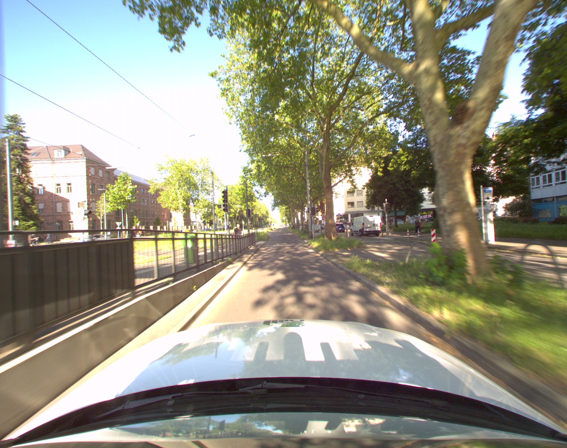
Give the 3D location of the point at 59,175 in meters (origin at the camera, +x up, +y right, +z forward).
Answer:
(9.76, -45.27, 50.23)

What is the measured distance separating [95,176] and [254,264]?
58.8 metres

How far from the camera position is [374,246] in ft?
49.9

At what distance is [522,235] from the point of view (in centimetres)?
1516

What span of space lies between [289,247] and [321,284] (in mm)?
11564

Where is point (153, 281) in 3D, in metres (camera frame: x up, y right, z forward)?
(-0.93, -2.15, 4.12)

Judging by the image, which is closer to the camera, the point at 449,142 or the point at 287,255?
the point at 449,142

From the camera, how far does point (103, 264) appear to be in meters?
3.00

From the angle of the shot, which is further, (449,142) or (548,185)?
(548,185)

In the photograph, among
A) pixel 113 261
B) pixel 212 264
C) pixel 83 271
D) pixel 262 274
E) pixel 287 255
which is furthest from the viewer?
pixel 287 255

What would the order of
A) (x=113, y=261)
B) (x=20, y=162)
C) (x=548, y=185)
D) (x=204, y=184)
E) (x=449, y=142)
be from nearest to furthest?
(x=113, y=261) → (x=449, y=142) → (x=20, y=162) → (x=548, y=185) → (x=204, y=184)

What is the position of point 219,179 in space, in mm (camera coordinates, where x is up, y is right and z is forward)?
(12920, -18895, 73853)

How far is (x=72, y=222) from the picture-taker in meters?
50.2

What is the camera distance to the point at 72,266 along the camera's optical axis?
8.29 ft

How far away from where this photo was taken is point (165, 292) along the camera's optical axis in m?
4.18

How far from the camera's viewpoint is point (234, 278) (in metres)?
7.37

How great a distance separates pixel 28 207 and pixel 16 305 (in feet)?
149

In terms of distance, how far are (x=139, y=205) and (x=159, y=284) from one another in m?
86.2

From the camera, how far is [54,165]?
50.2 metres

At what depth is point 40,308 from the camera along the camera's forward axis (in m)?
2.14

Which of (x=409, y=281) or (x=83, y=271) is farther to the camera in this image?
(x=409, y=281)

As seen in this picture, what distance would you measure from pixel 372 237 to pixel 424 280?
21.0m

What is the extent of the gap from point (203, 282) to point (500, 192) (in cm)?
2817
